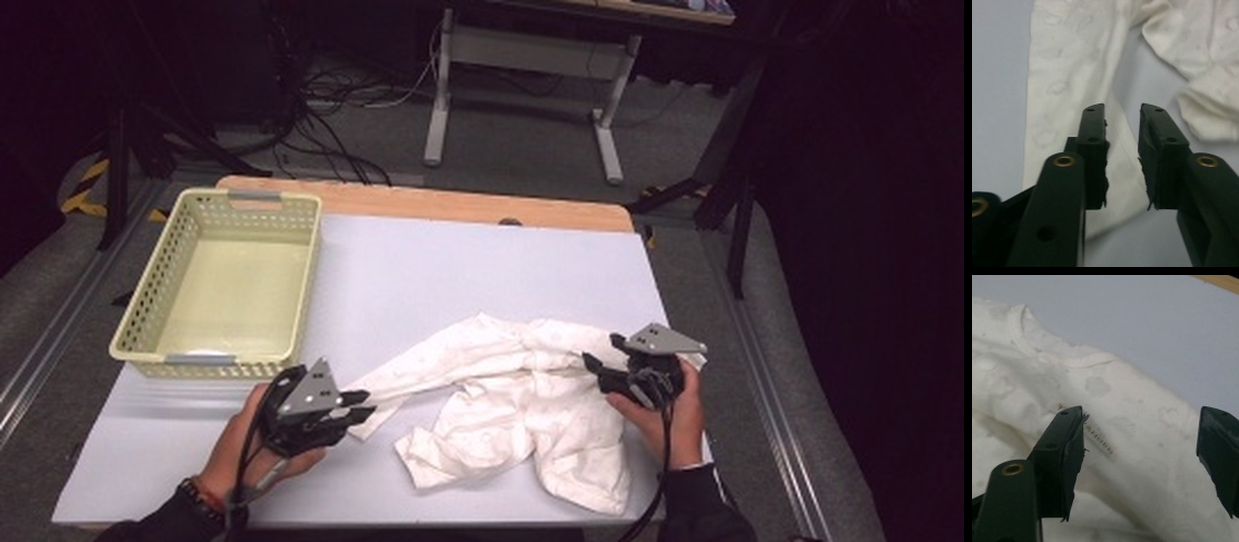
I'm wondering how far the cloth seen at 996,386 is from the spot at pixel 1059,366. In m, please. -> roughly 0.063 meters
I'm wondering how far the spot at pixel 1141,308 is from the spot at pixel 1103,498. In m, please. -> roughly 0.205 meters
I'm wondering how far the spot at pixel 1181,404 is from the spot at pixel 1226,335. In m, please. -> roughly 0.114 meters
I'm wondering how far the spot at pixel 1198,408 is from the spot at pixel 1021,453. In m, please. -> roughly 0.127 meters
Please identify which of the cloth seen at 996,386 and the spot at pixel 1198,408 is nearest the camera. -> the cloth seen at 996,386
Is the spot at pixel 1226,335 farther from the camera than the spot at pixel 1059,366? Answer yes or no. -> yes
